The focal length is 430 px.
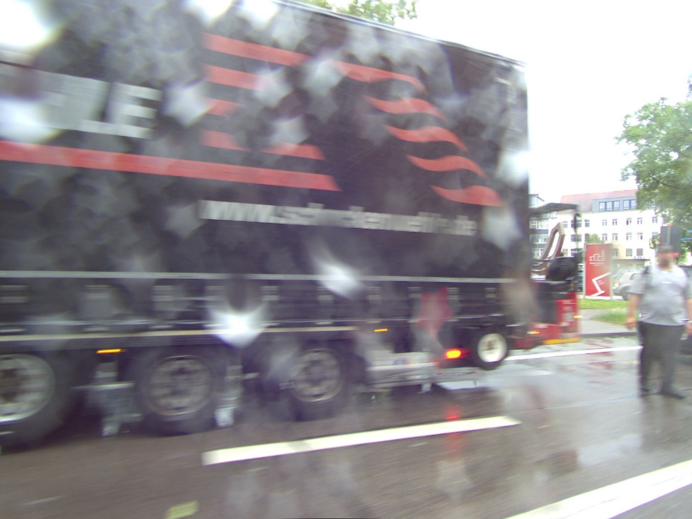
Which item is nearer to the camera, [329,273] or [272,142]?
[272,142]

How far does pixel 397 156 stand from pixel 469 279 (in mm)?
1640

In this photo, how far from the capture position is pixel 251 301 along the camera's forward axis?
3979mm

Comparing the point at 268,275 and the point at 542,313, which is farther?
the point at 542,313

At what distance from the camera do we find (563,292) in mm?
6088

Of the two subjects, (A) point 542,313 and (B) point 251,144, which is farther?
(A) point 542,313

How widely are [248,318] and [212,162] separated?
4.61ft

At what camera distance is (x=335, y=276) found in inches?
171

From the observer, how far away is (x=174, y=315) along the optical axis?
12.0 ft

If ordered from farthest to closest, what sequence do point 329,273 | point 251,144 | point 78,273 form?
point 329,273 → point 251,144 → point 78,273

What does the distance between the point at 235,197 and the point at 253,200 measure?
0.59ft

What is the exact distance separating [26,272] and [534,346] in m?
5.86

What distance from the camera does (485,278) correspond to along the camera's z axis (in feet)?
16.7

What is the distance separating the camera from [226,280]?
154 inches

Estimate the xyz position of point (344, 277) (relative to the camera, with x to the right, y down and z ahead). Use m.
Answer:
(-0.02, 0.17, 4.39)

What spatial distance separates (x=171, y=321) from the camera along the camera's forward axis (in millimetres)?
3653

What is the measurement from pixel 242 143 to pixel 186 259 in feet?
3.76

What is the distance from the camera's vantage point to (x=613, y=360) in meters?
5.64

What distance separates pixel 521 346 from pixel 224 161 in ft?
14.4

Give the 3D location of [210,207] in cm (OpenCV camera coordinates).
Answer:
(-125, -46, 388)

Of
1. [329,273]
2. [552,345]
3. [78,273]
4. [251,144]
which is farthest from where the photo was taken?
[552,345]

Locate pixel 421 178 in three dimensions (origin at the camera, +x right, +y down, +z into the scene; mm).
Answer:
(808, -831, 4585)

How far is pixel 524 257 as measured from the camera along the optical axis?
238 inches
